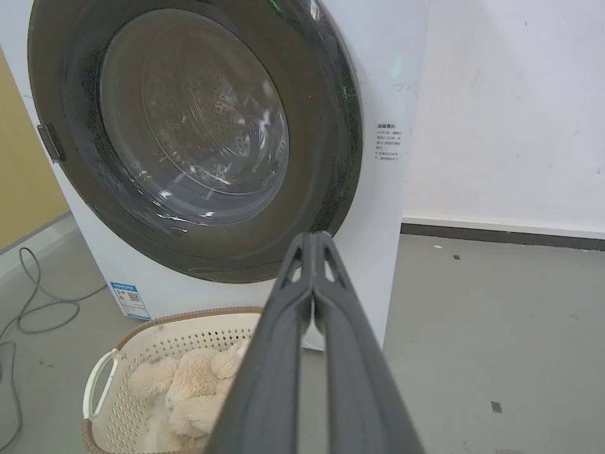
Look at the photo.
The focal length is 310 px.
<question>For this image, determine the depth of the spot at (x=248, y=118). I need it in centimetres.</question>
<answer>46.5 centimetres</answer>
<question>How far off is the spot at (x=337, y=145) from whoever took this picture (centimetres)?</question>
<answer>36.0 centimetres</answer>
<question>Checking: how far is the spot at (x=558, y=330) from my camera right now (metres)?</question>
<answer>0.685 metres</answer>
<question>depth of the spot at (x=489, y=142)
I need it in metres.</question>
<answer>0.823 metres</answer>
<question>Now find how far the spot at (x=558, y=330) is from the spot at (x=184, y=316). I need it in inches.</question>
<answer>32.1 inches</answer>
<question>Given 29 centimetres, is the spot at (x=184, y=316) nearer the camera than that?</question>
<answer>no</answer>
